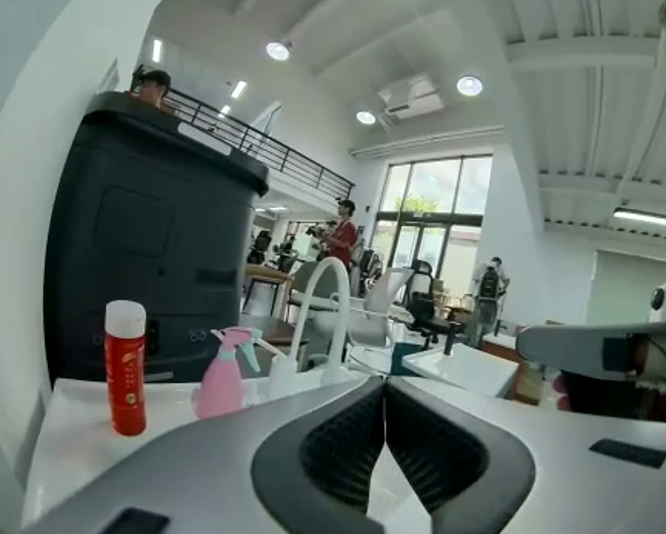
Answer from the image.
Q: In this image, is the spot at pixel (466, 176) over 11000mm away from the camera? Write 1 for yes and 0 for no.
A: 0
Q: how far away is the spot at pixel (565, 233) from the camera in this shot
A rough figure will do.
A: 307cm.
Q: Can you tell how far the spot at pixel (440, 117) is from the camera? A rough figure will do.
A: 501cm.
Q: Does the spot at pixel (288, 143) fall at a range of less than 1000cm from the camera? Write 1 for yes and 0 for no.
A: 1
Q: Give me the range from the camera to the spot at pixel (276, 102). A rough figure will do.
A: 544cm.
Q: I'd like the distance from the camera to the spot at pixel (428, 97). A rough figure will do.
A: 456cm.
